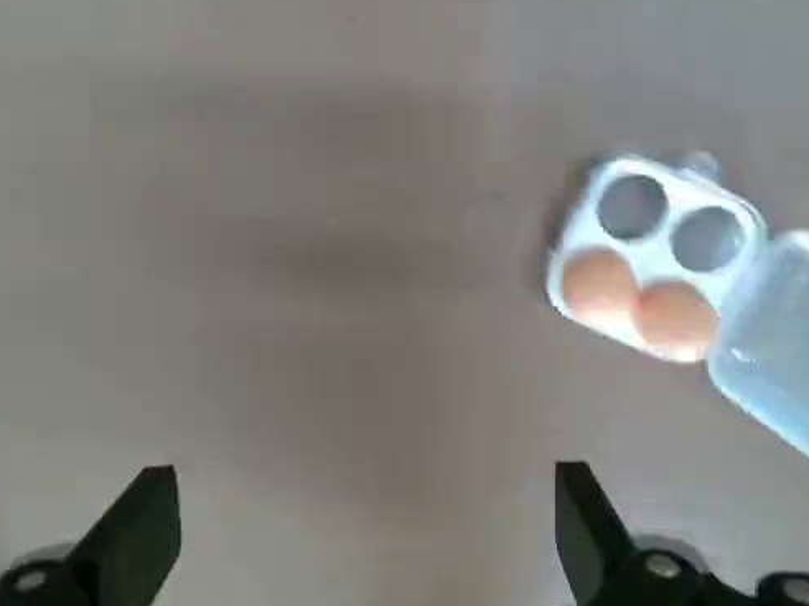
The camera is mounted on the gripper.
check: width of the brown egg seen at (678,321) < 2.8 inches? (yes/no)
Answer:
yes
How far does the camera sit from the brown egg seen at (678,321)? Report lengths in inches. A rough figure will do.
Answer:
~14 inches
